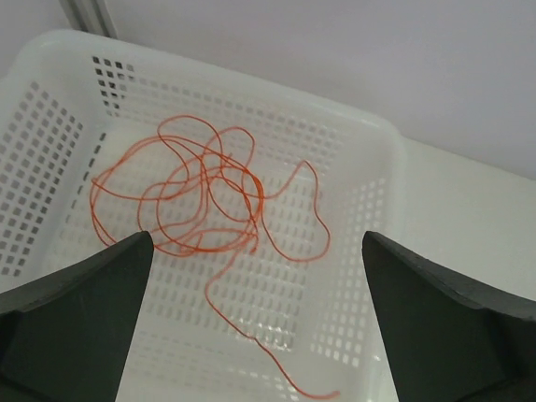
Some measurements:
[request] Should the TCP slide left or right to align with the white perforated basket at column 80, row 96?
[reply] left
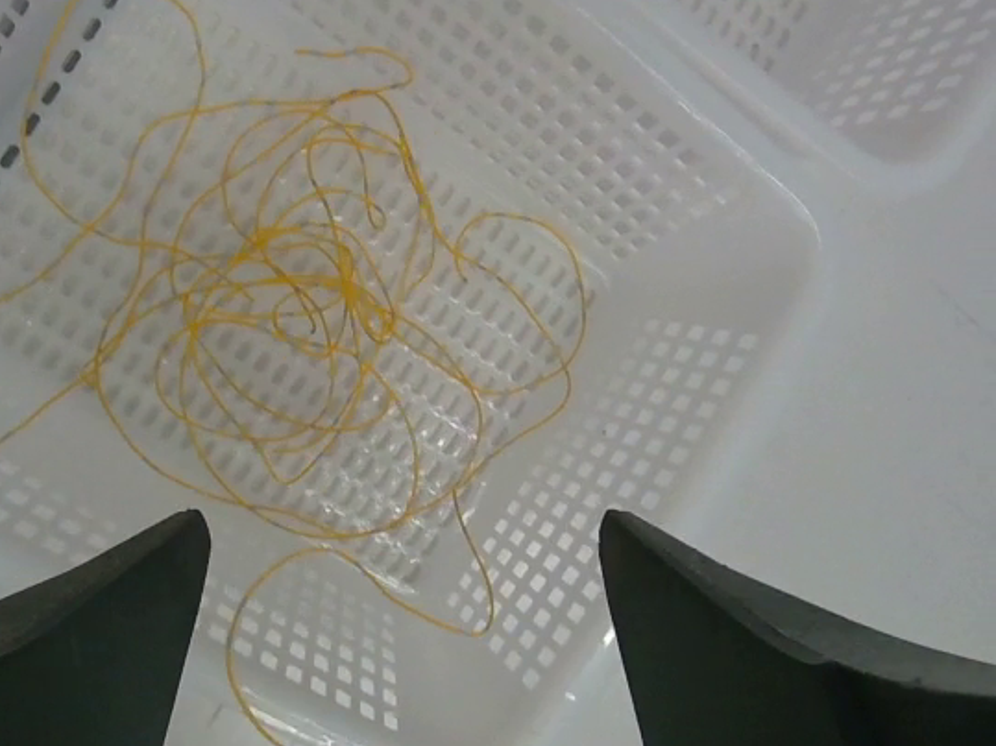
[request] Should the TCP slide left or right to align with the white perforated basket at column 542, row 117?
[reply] right
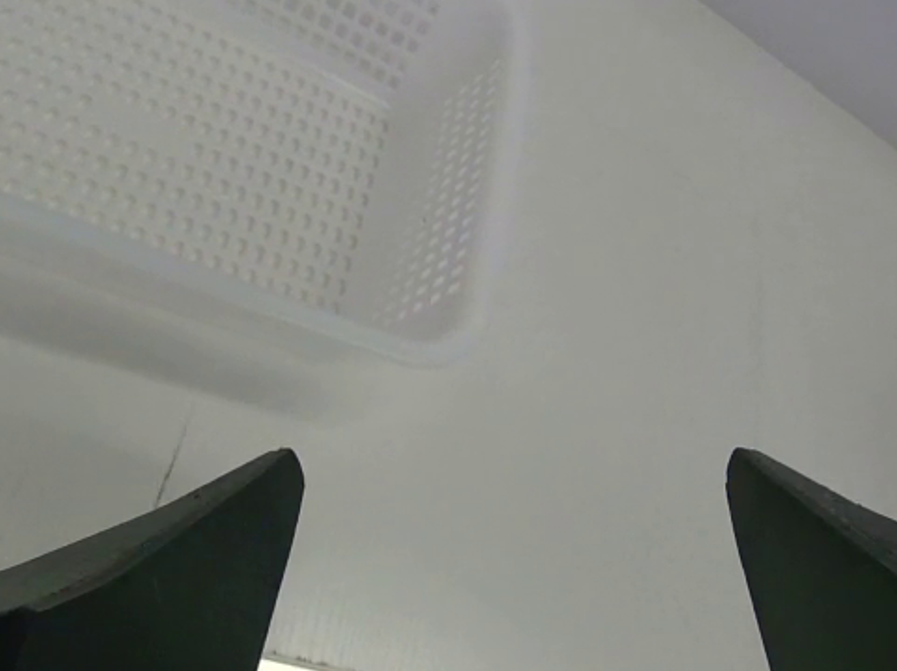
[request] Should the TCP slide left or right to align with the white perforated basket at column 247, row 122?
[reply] left
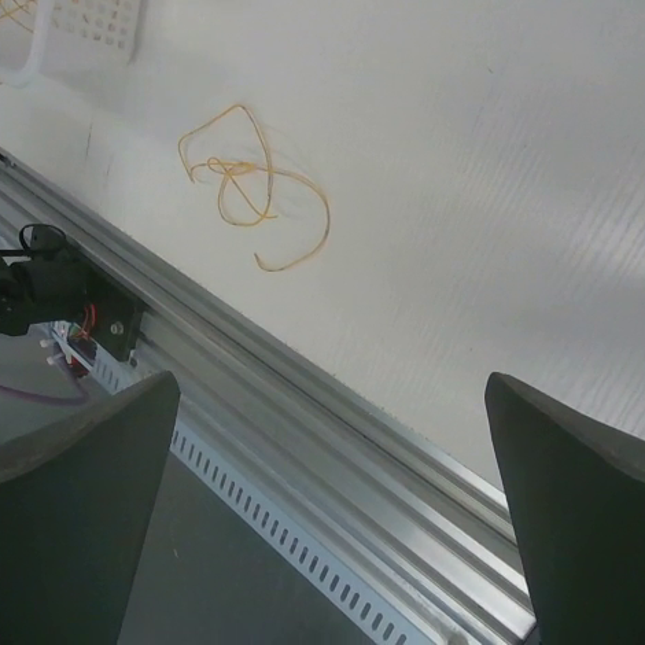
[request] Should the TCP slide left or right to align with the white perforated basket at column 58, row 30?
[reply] left
